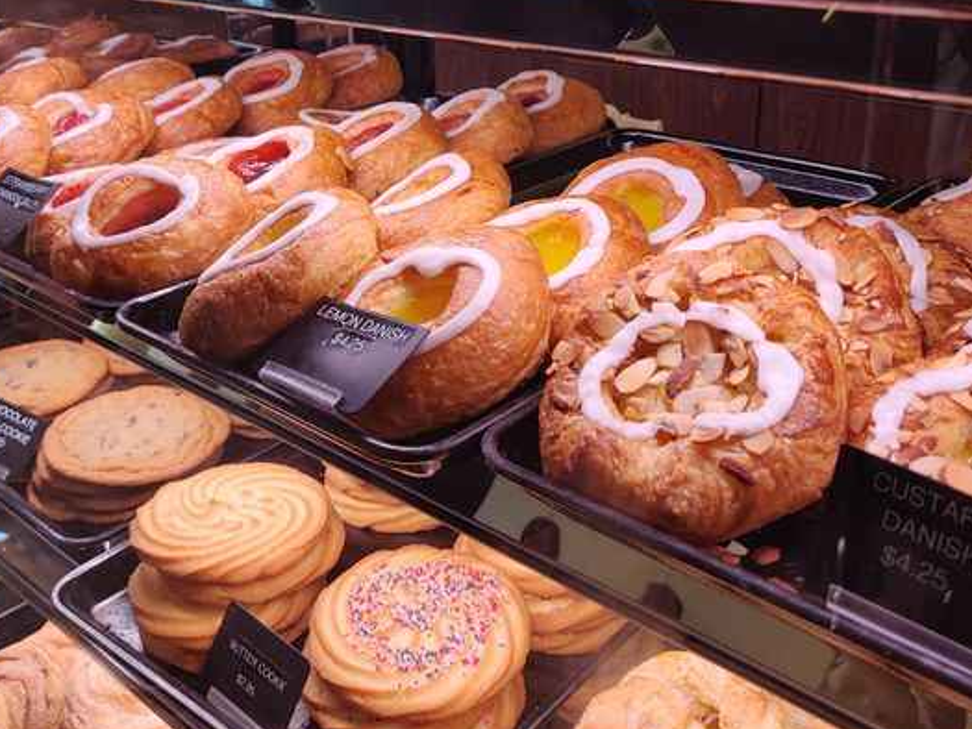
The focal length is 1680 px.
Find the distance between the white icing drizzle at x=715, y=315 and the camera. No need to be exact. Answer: That's 62 centimetres.
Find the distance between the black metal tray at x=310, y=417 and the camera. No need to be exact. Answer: That's 68 centimetres.
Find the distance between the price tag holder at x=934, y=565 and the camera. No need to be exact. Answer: That's 51 centimetres.
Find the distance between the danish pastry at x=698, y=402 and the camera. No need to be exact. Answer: That's 60 centimetres.
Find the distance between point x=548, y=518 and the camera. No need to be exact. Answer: That's 61 centimetres.
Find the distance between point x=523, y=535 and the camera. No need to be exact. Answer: That's 61 centimetres.
